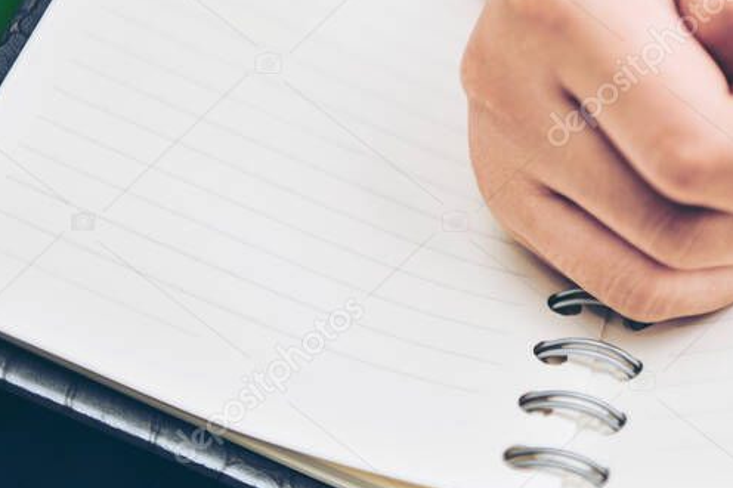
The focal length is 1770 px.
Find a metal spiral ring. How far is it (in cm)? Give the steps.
Position in the image: (572, 405)
Edge pixels: (520, 397), (627, 417)
Apparent size = sqrt((627 - 520)^2 + (417 - 397)^2) = 109 px
True size ≈ 2.0 cm
Distance = focal length * true size / apparent size = 1770 * 2.0 / 109 = 32.5 cm
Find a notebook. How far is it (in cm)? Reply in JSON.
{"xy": [526, 413], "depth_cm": 32.8}
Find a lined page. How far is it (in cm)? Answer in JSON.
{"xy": [253, 161], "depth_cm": 35.6}
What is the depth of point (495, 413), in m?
0.33
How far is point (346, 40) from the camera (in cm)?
37.6
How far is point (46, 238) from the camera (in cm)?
34.0
